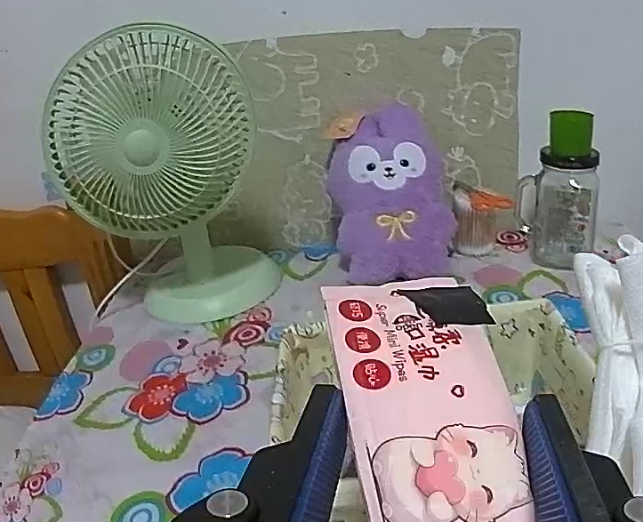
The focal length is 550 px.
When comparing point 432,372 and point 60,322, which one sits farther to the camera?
point 60,322

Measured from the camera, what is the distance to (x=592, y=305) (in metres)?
0.130

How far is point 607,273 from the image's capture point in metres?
0.129

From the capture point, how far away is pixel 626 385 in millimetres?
116

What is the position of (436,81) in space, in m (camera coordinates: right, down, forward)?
(0.141, -0.231, 0.666)

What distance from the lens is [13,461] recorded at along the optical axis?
16.21 inches

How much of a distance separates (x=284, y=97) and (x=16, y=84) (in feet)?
1.315

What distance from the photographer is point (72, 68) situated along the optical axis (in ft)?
1.478

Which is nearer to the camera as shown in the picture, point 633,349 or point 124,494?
point 633,349

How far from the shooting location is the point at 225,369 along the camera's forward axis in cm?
51.6

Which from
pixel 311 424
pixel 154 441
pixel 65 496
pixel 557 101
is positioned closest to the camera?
pixel 311 424

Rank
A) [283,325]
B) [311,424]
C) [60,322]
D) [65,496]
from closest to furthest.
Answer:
1. [311,424]
2. [65,496]
3. [283,325]
4. [60,322]

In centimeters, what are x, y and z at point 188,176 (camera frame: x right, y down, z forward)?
(-12.7, -7.8, 50.3)

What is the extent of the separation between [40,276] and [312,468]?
2.622ft

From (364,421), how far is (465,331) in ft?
0.121

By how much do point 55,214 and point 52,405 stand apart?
32.6cm

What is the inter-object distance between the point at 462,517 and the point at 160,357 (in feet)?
1.621

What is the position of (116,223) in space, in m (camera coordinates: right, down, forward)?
(-0.210, -0.037, 0.529)

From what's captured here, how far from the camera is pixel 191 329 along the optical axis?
591 millimetres

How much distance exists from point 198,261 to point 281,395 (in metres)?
0.356

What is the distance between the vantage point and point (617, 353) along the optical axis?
12.0cm

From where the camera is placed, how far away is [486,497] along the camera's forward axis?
9.8 centimetres

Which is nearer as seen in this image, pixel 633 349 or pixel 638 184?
pixel 633 349
